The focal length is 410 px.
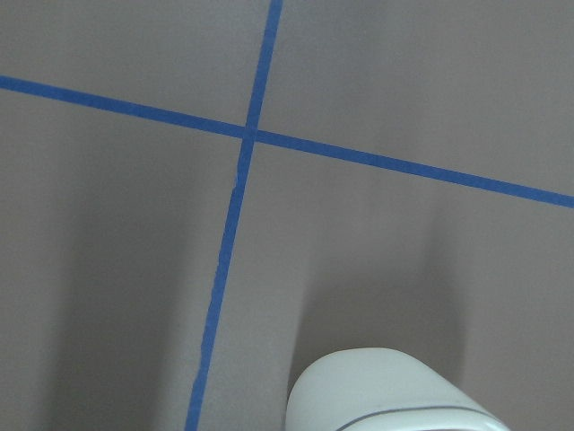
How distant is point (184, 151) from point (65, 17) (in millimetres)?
140

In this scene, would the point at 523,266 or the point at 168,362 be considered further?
the point at 523,266

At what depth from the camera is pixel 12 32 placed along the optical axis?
324 mm

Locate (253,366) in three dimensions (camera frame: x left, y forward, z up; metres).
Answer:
(0.029, 0.344, -0.127)

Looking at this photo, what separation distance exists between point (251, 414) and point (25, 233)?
233 millimetres

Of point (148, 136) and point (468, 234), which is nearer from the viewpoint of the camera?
point (148, 136)

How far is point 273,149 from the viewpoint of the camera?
343 millimetres

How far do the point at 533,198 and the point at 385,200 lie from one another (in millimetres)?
133

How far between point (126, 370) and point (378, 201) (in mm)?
249

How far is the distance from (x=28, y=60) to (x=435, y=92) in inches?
13.08

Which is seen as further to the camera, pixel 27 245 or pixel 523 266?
pixel 523 266

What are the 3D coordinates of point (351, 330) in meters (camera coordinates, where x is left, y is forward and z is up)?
(-0.053, 0.351, -0.099)

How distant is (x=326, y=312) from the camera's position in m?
0.35

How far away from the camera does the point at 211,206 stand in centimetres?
33.9

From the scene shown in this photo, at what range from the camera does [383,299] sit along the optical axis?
0.35 meters

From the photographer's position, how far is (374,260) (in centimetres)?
35.2

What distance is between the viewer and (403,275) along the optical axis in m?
0.35

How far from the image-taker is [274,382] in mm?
346

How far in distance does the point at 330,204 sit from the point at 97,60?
22.0 centimetres

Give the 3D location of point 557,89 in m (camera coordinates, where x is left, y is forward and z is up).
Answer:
(-0.237, 0.364, 0.110)

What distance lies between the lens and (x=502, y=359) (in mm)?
363
